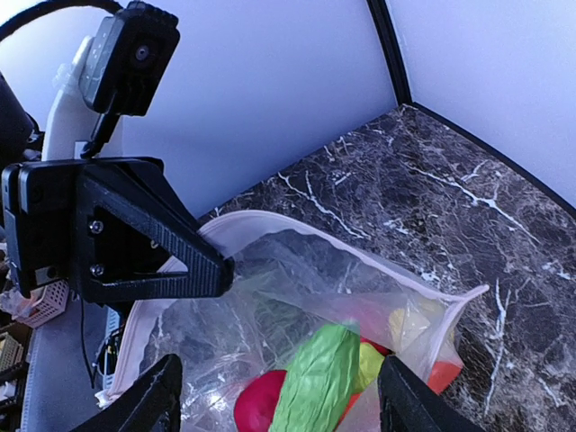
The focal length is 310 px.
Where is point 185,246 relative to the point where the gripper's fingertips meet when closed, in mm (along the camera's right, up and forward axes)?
(-36, 41, 19)

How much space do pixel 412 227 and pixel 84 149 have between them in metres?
0.427

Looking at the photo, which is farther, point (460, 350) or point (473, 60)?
point (473, 60)

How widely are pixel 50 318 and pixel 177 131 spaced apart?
643 mm

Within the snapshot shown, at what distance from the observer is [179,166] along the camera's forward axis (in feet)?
2.141

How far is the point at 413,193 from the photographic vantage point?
0.476 meters

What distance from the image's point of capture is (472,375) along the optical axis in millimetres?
265

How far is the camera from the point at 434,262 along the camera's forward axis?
0.381 metres

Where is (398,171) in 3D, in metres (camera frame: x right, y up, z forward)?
(0.213, 0.082, 0.524)

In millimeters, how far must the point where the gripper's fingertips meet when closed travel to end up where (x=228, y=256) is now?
48

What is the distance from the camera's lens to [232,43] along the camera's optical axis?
536 millimetres

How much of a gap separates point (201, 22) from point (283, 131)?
11.81 inches

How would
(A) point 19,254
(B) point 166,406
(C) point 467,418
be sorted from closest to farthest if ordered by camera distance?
(B) point 166,406 → (A) point 19,254 → (C) point 467,418

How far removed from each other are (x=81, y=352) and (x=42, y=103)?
0.542 m

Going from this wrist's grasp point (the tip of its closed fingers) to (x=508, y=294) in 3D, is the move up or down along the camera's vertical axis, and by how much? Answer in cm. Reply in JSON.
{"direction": "down", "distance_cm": 4.4}

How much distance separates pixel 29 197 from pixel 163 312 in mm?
85

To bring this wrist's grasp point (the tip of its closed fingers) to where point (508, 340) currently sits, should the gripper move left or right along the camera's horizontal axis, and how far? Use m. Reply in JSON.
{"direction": "right", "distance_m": 0.264}

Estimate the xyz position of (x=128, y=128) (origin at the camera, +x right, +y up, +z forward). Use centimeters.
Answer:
(-31.3, 18.3, 56.8)

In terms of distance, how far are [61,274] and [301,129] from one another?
62.5 cm

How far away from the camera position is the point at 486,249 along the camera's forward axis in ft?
1.163

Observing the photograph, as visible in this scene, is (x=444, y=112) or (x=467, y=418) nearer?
(x=467, y=418)

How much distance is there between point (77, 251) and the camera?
0.122 metres

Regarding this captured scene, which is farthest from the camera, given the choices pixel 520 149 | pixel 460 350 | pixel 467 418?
pixel 520 149

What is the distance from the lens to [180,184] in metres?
0.679

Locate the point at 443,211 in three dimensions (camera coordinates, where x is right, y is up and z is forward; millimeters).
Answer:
(250, 9, 427)

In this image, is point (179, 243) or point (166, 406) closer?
point (166, 406)

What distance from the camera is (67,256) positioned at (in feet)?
0.411
